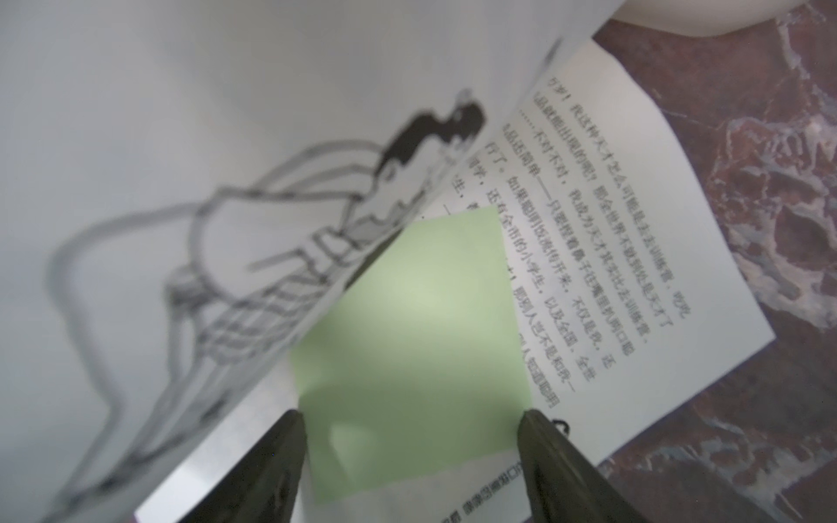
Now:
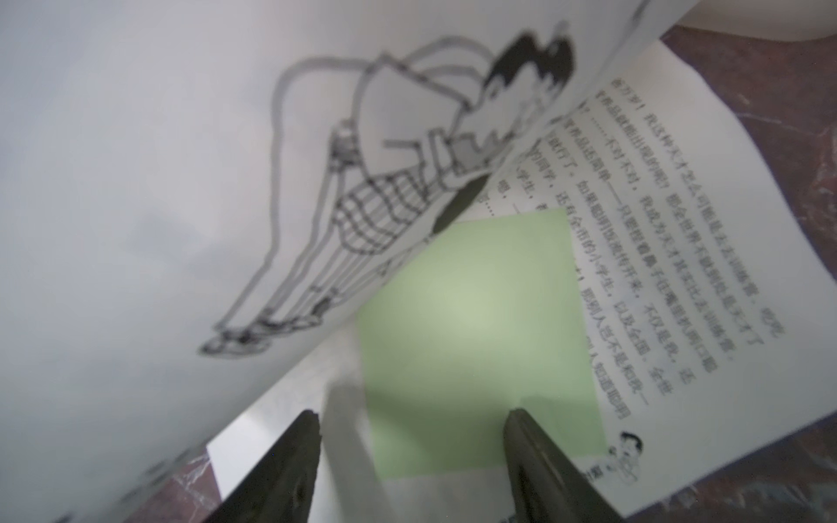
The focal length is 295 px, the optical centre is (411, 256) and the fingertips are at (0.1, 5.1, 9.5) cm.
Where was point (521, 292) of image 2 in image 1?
[457, 296]
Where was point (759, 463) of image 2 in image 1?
[662, 430]
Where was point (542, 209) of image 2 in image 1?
[474, 208]
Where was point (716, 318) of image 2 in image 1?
[636, 305]
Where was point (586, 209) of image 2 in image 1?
[517, 206]
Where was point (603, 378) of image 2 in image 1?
[535, 372]
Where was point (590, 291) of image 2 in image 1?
[522, 289]
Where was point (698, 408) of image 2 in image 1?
[616, 389]
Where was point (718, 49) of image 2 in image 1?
[636, 43]
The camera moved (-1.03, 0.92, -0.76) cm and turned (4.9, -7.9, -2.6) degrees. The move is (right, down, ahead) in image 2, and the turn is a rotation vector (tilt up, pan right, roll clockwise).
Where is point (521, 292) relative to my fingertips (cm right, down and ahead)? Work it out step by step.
Same point in image 1: (457, 296)
Lens distortion: small
Corrected for the turn = (457, 296) rotated by (-4.9, 7.9, 2.6) degrees = (498, 327)
Disparity in y = 327 - 292 = 35 px
Pixels from centre = 327 - 256 = 71 px
Depth = (focal length * move down - pixels from centre * move ahead) / disparity = (295 * 0.92 - 71 * (-0.76)) / 35 = (271.4 - (-53.96)) / 35 = 325.36 / 35 = 9.3 cm
Right of the camera = (x - centre x) * depth / focal length = (521 - 411) * 9.3 / 295 = 3.5 cm
Down from the camera = (y - centre y) * depth / focal length = (292 - 256) * 9.3 / 295 = 1.1 cm
From the fingertips = (right, down, depth) - fingertips = (3.5, 1.1, 9.3) - (0.1, 5.1, 9.5) = (3.4, -4.0, -0.2) cm
If I closed now, would that point be between the fingertips? no
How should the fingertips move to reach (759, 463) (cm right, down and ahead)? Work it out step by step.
Same point in image 1: (662, 430)
Lens distortion: small
Corrected for the turn = (662, 430) rotated by (-4.9, 7.9, 2.6) degrees = (752, 511)
Disparity in y = 511 - 463 = 48 px
Pixels from centre = 511 - 256 = 255 px
Depth = (focal length * move down - pixels from centre * move ahead) / disparity = (295 * 0.92 - 255 * (-0.76)) / 48 = (271.4 - (-193.8)) / 48 = 465.2 / 48 = 9.7 cm
Right of the camera: about 11.5 cm
Down from the camera: about 6.4 cm
From the fingertips = (right, down, depth) - fingertips = (11.5, 6.4, 9.7) - (0.1, 5.1, 9.5) = (11.4, 1.3, 0.2) cm
If I closed now, would that point be between the fingertips? no
